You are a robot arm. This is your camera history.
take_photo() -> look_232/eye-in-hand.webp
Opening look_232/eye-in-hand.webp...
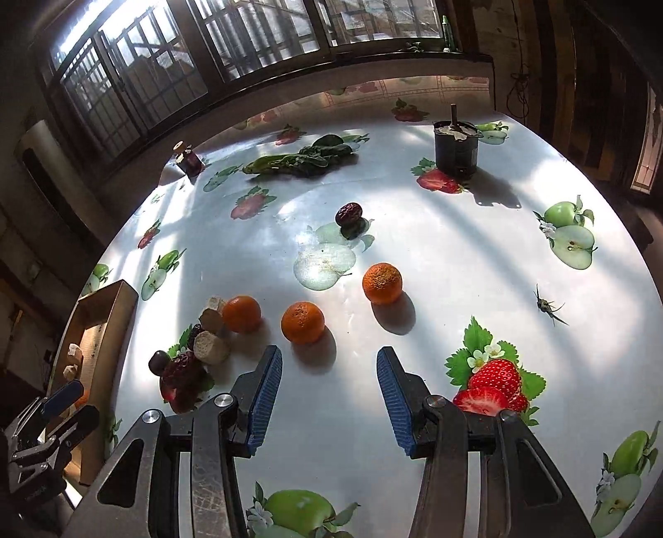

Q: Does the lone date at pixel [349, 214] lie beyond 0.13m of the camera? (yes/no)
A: yes
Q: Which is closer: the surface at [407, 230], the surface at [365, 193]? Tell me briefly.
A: The surface at [407, 230] is the nearer one.
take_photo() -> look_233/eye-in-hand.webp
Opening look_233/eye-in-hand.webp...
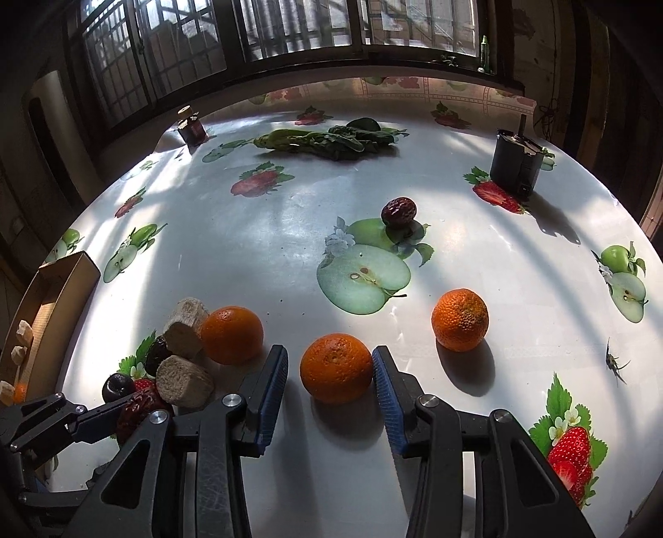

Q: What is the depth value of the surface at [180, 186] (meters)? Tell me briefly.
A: Close to 0.308m.
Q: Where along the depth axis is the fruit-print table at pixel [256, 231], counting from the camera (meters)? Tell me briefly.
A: 0.204m or so.
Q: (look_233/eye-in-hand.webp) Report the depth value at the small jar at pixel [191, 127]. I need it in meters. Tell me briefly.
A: Maybe 0.439m.
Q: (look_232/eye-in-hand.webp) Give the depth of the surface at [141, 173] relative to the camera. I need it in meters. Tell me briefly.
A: Roughly 1.270m from the viewpoint.
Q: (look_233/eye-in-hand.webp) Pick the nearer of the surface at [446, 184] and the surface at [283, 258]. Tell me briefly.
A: The surface at [283, 258], it seems.
